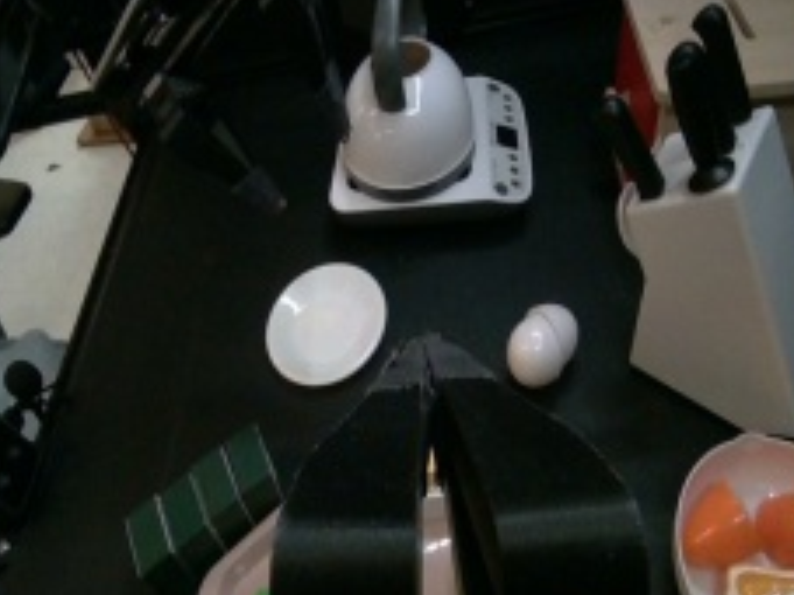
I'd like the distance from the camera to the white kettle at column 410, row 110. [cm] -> 46.5 cm
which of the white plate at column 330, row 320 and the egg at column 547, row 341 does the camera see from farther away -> The white plate
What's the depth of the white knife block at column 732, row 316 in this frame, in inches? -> 13.1 in
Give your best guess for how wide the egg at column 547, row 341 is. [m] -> 0.049 m
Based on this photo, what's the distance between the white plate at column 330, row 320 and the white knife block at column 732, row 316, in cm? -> 29.0 cm
